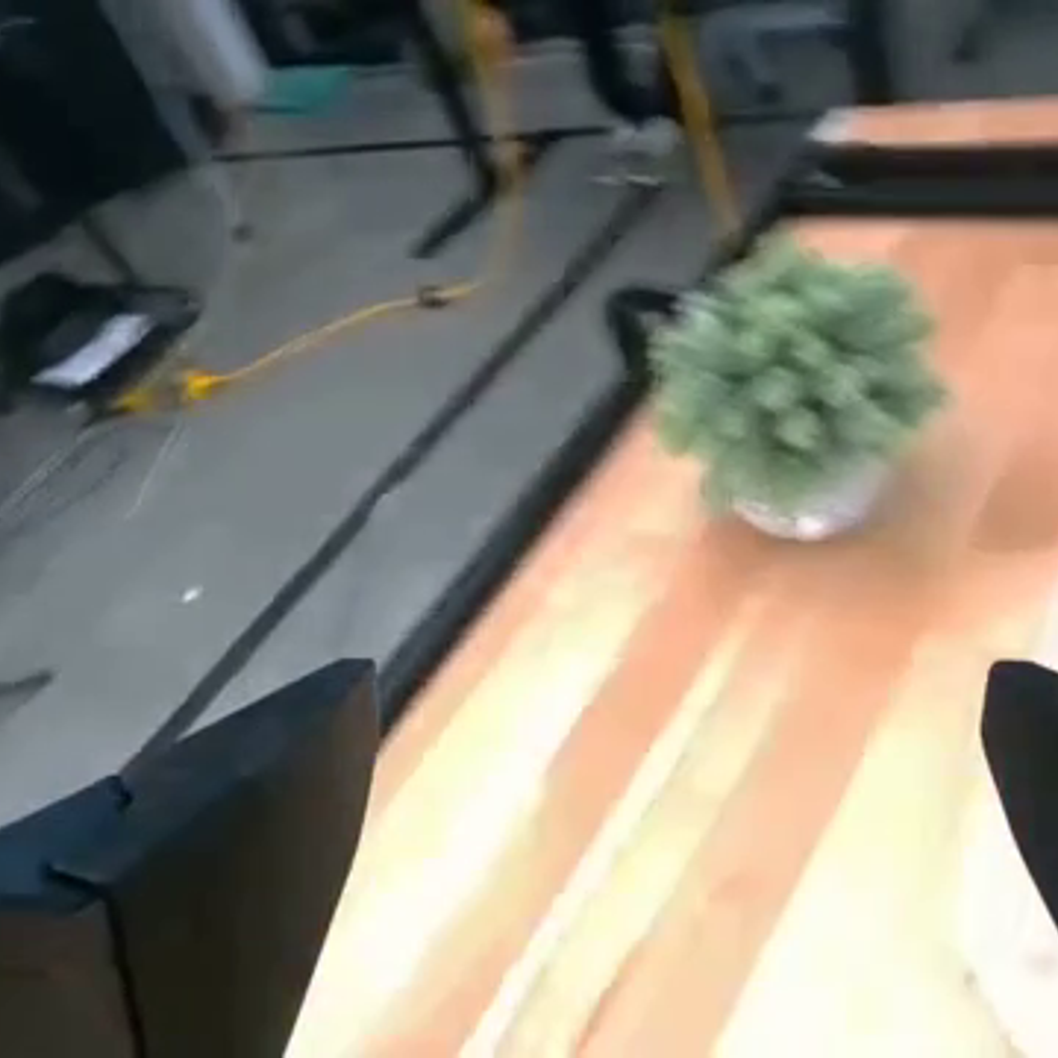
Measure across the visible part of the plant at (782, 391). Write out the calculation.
Physical size ≈ 14.3 cm
Opposite edges: (705, 495), (875, 266)
Size in pixels = sqrt((875 - 705)^2 + (495 - 266)^2) = 285 px
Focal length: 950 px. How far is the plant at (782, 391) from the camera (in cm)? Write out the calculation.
Distance from the camera = focal length * physical size / size in pixels = 950 * 14.3 / 285 = 47.7 cm
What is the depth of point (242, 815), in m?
0.07
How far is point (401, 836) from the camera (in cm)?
49.2
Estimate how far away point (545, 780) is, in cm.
48.6
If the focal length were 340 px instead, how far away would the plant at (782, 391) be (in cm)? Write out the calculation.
Distance from the camera = focal length * physical size / size in pixels = 340 * 14.3 / 285 = 17.1 cm
